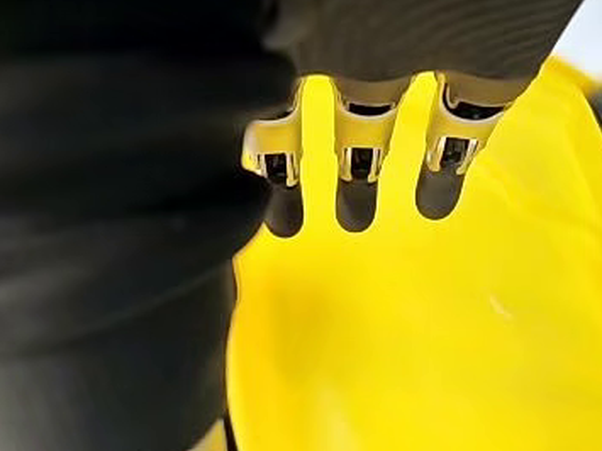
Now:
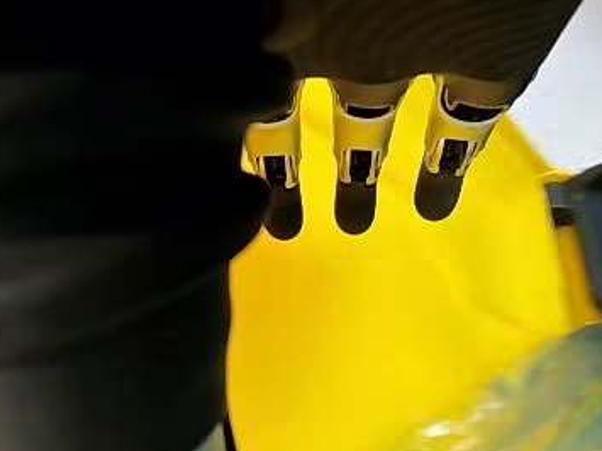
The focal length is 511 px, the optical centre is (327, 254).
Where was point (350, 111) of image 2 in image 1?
on the gripper
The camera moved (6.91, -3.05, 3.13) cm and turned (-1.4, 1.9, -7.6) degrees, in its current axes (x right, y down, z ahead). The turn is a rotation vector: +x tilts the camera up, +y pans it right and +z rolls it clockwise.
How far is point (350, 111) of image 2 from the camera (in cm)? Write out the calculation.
Same point in image 1: it moves with the camera, so can't triangulate
Depth: about 12.3 cm
